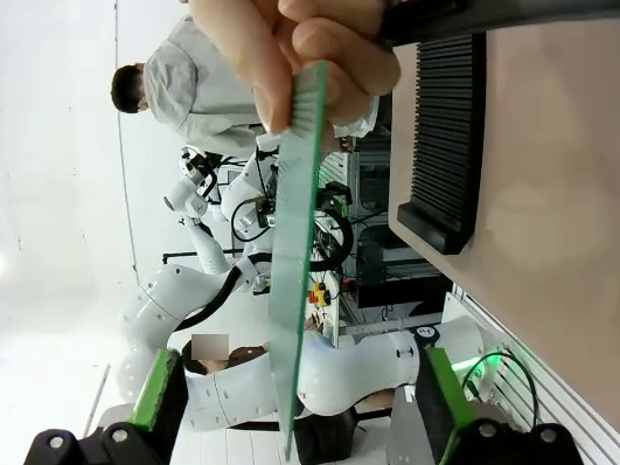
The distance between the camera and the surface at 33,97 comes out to 377 cm.
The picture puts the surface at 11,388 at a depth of 292 cm.
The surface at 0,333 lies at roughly 372 cm from the camera.
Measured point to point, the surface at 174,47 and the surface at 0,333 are 433 cm apart.
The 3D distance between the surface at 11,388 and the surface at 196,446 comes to 186 cm.
